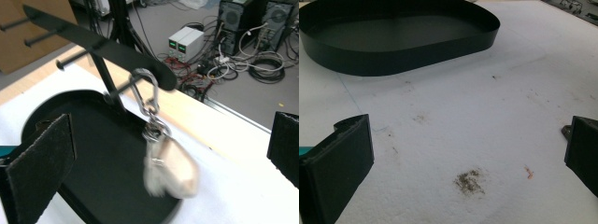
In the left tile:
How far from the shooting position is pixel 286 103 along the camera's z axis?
114.4 cm

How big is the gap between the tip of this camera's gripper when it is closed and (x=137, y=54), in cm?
6.6

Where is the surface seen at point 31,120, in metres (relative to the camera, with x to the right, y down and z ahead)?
(-0.208, 0.014, 0.355)

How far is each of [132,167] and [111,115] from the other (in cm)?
11.1

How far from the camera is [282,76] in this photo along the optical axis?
126.5cm

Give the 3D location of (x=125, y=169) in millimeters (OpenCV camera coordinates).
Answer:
(-35, 85, 300)

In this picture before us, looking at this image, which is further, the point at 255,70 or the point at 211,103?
the point at 255,70

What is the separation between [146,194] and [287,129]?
0.740 ft

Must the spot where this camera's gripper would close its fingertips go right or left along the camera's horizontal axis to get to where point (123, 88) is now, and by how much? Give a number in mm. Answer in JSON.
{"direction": "left", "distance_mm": 27}

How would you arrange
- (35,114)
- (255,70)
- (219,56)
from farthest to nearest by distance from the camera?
(219,56) > (255,70) > (35,114)

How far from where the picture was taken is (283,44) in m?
1.474

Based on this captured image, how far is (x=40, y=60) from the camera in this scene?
5.627 feet

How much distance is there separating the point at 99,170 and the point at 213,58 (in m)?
1.330

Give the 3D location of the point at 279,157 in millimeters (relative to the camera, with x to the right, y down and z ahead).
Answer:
(56, 20, 87)

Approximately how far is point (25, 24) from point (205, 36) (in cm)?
140.3

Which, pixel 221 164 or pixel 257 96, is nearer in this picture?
pixel 221 164

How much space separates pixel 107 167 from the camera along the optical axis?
12.04 inches

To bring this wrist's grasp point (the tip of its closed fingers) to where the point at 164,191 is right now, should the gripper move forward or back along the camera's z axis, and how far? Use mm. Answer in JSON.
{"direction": "forward", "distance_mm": 159}

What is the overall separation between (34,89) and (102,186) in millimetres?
295

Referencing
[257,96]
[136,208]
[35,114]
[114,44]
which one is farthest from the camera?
[257,96]

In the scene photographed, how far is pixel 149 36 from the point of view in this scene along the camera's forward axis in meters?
1.798

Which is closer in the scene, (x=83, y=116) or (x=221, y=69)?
(x=83, y=116)

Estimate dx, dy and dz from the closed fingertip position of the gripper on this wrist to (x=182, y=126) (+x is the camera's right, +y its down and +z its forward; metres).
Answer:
(0.050, 0.019, 0.246)

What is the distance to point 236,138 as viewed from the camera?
1.094 feet

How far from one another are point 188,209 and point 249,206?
0.075m

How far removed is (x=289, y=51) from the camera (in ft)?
4.644

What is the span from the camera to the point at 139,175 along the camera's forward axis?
0.956 ft
